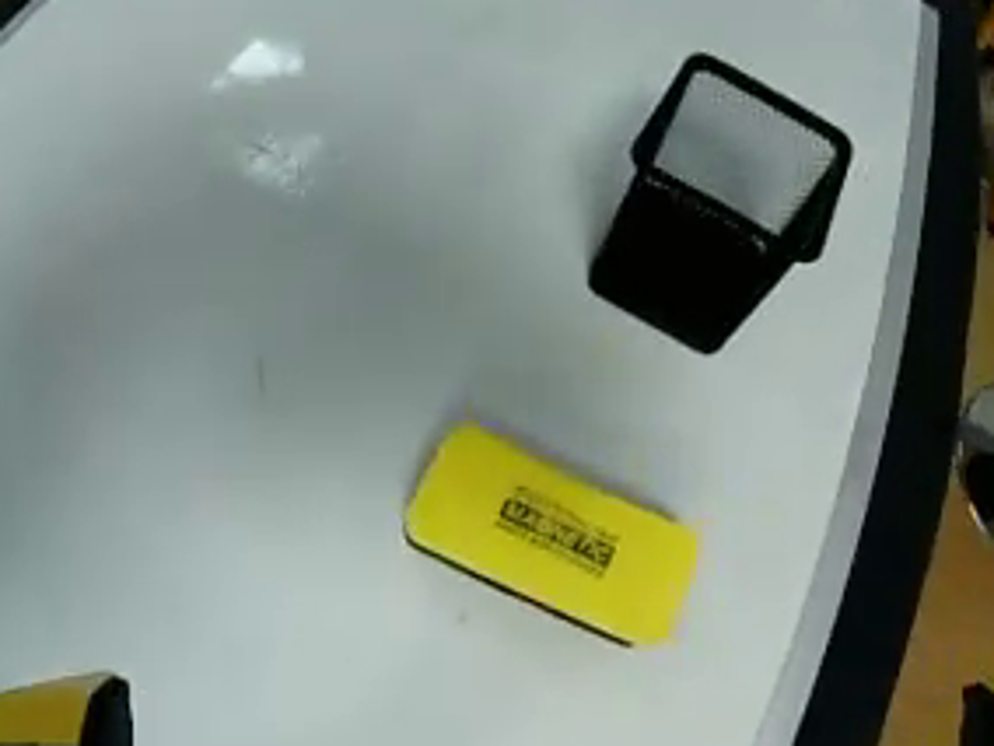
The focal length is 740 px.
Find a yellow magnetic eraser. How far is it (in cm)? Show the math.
Pixel: (509, 516)
Endpoints: (426, 476), (681, 599)
Span in pixels = √((681 − 426)² + (599 − 476)²) = 283 px
Real span ≈ 10.8 cm
Distance = focal length × real span / span in pixels = 740 × 10.8 / 283 = 28.2 cm
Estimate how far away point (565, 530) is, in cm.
27.3
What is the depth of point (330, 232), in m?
0.34
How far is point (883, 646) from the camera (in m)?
0.31
